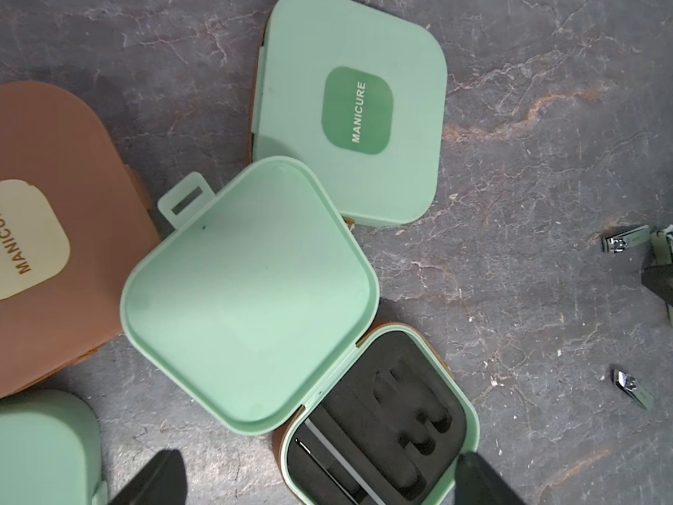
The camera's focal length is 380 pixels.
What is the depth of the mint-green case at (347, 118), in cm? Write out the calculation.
Physical size ≈ 10.1 cm
Edges: (337, 206), (362, 4)
Apparent size = sqrt((362 - 337)^2 + (206 - 4)^2) = 204 px
Distance = focal length * physical size / apparent size = 380 * 10.1 / 204 = 18.8 cm
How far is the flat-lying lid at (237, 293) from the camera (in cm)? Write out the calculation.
Physical size ≈ 10.8 cm
Edges: (166, 372), (327, 196)
Apparent size = sqrt((327 - 166)^2 + (372 - 196)^2) = 239 px
Distance = focal length * physical size / apparent size = 380 * 10.8 / 239 = 17.2 cm
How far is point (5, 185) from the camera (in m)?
0.152
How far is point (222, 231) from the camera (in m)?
0.170
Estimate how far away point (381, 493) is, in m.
0.226
